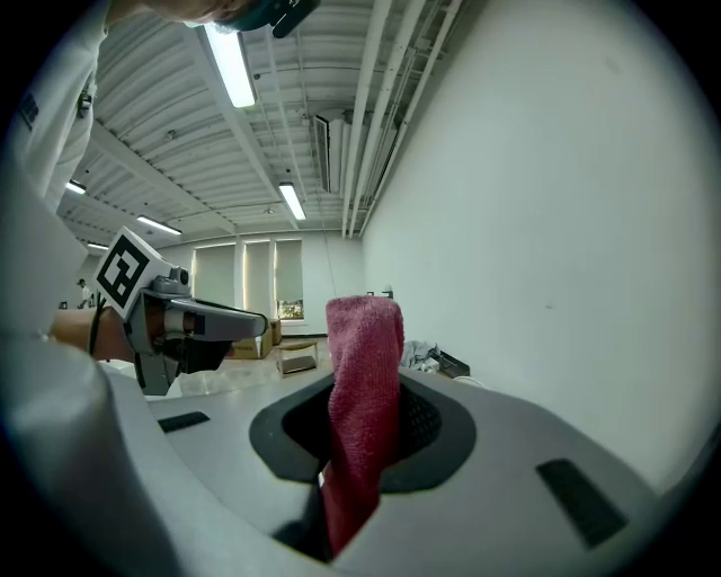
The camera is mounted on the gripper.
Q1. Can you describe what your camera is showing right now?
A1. A reddish-pink cloth is held up in front of me in a white-walled room, with a person wearing a gripper device with a square black-and-white marker on the left.

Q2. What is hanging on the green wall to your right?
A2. The wall is white, and nothing is hanging on it.

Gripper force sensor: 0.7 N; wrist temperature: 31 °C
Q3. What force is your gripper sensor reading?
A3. My gripper force sensor reads 0.7 N.

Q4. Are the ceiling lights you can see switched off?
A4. No, the ceiling lights are on.

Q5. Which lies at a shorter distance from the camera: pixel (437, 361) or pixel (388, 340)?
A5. pixel (388, 340)

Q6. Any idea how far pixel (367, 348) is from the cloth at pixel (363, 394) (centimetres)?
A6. 2

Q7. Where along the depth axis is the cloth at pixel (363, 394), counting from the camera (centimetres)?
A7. 7

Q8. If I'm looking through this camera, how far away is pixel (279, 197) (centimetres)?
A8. 258

